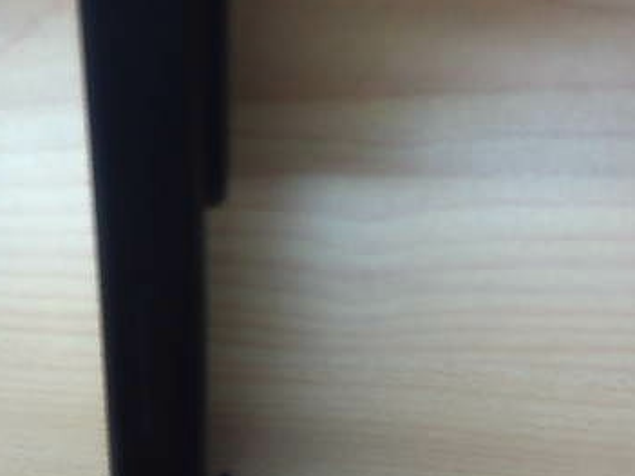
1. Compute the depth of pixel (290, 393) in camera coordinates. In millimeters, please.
approximately 177 millimeters
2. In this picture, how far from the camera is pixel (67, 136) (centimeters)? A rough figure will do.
approximately 15 centimeters
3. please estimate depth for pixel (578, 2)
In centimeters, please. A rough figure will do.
approximately 14 centimeters
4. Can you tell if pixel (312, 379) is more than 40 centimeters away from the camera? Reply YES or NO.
NO
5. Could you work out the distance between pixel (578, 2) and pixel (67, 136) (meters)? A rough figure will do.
approximately 0.09 meters
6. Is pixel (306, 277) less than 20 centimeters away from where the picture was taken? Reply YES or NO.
YES
